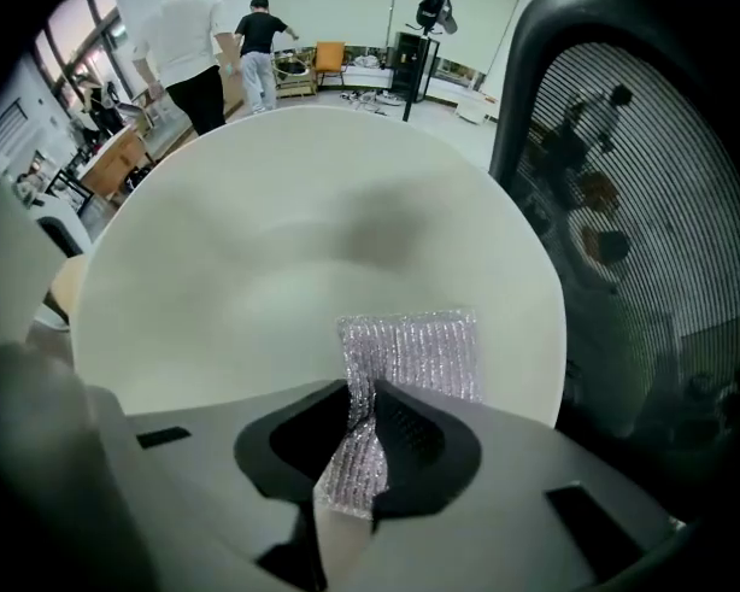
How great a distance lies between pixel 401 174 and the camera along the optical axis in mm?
118

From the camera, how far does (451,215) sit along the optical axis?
0.11 meters

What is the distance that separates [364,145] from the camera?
0.376 ft

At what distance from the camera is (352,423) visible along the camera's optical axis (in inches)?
4.15

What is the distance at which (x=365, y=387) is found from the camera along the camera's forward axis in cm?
10.7

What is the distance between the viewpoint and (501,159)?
0.12m

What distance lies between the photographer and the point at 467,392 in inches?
3.98

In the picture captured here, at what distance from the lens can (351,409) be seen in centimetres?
10.7

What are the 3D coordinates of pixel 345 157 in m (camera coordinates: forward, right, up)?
(0.120, -0.019, 0.108)

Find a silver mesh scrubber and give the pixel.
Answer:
(410, 351)
